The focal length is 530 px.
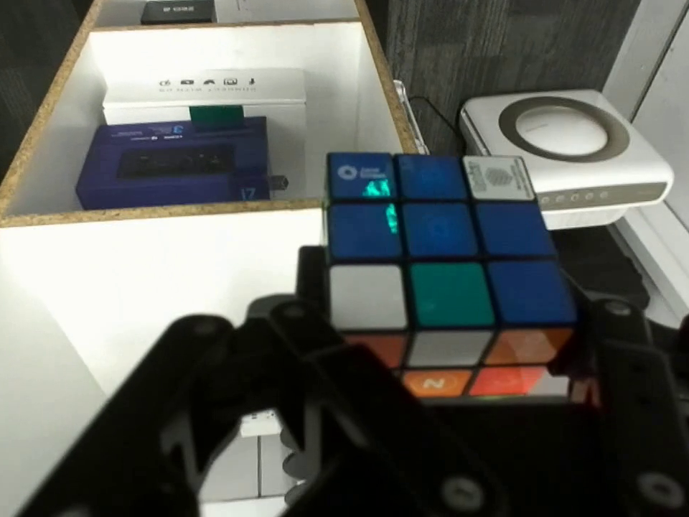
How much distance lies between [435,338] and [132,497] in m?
0.077

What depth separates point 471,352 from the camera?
13.4 cm

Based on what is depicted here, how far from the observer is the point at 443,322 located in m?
0.127

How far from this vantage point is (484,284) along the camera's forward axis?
134 millimetres

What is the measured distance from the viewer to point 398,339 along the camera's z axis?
0.128m

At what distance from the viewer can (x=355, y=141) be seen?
23.94 inches

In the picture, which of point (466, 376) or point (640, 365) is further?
point (466, 376)

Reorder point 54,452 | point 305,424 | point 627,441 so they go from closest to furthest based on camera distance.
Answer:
point 627,441 < point 305,424 < point 54,452

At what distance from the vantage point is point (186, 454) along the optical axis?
3.56 inches

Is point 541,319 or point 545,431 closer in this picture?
point 545,431

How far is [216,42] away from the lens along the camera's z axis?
50.8 cm

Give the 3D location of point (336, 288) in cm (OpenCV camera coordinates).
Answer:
(-0.2, 0.7, 13.1)

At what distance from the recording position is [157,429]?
0.084m

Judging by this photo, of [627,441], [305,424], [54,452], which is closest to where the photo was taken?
[627,441]

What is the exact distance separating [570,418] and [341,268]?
63 mm

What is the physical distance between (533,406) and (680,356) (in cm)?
4.5

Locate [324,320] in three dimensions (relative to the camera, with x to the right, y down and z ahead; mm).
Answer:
(-5, 14, 118)

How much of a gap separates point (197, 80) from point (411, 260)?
457 millimetres

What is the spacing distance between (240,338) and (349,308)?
0.089 feet

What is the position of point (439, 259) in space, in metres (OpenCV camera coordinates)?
(0.025, 0.000, 0.137)

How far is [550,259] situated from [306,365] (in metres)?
0.077

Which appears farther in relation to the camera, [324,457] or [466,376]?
[466,376]

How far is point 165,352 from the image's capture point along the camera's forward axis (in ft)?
0.343
